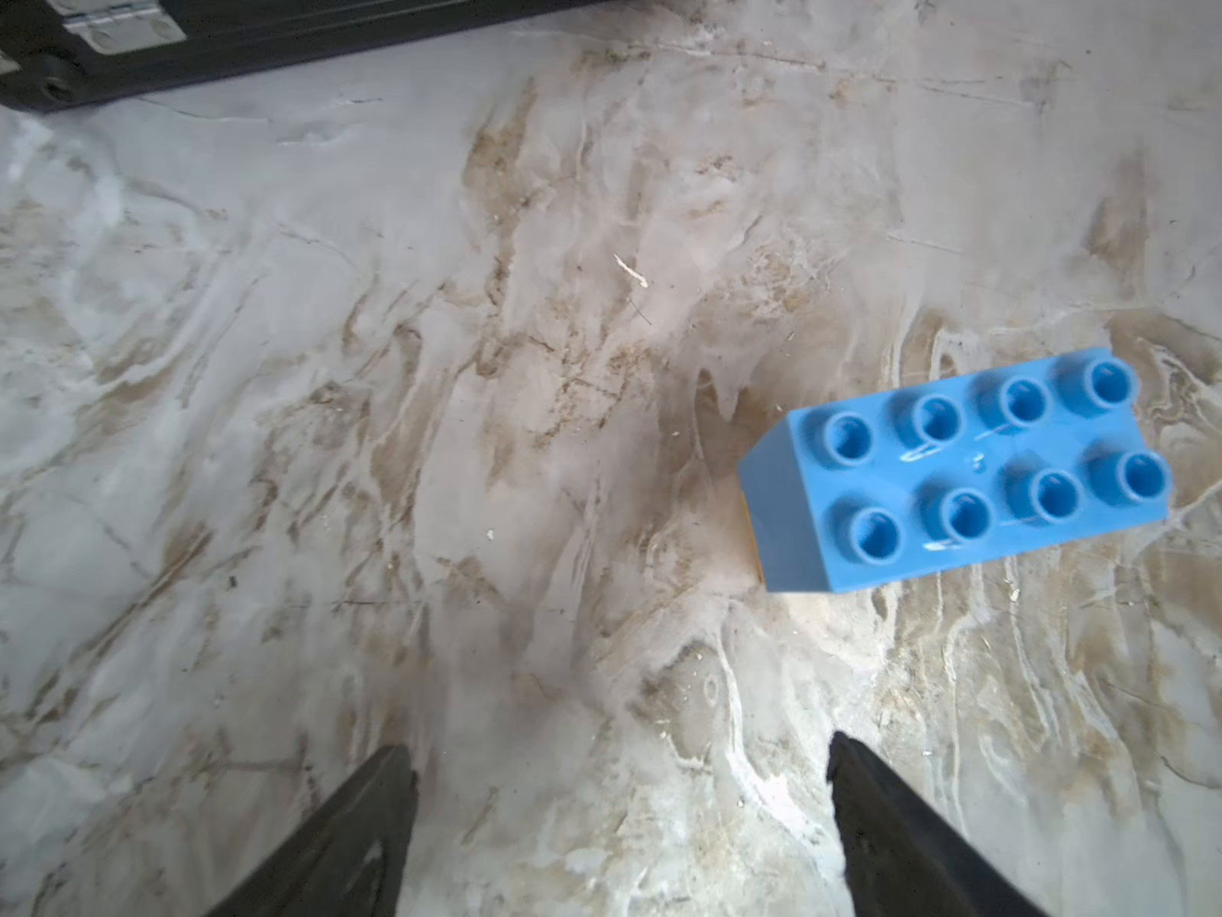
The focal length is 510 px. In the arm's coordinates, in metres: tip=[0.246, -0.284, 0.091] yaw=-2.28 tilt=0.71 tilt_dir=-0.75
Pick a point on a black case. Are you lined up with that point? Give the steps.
Black case: pixel (52, 55)
Going straight down, the gripper lands at: (613, 694)
Error right in the image ≈ -0.205 m
Error up in the image ≈ 0.211 m
Image right, in the arm's axes = (cos(yaw), sin(yaw)) = (cos(-2.28), sin(-2.28)) = (-0.651, -0.759)
Image up, in the arm's axes = (-sin(yaw), cos(yaw)) = (0.759, -0.651)
Move = error right × image right + error up × image up = -0.205 × (-0.651, -0.759) + 0.211 × (0.759, -0.651) = (0.294, 0.018) m
New position = tip + move = (0.246, -0.284) + (0.294, 0.018) = (0.540, -0.266) m
Distance to move = √(0.294² + 0.018²) = 0.295 m
Lined up (within 0.02 m)? 0.295 ≥ 0.02, so no
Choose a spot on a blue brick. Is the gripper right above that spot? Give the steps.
Blue brick: pixel (984, 466)
Going straight down, the gripper lands at: (613, 694)
Error right in the image ≈ 0.065 m
Error up in the image ≈ 0.050 m
Image right, in the arm's axes = (cos(yaw), sin(yaw)) = (cos(-2.28), sin(-2.28)) = (-0.651, -0.759)
Image up, in the arm's axes = (-sin(yaw), cos(yaw)) = (0.759, -0.651)
Move = error right × image right + error up × image up = 0.065 × (-0.651, -0.759) + 0.050 × (0.759, -0.651) = (-0.004, -0.082) m
New position = tip + move = (0.246, -0.284) + (-0.004, -0.082) = (0.242, -0.366) m
Distance to move = √((-0.004)² + (-0.082)²) = 0.082 m
Lined up (within 0.02 m)? 0.082 ≥ 0.02, so no
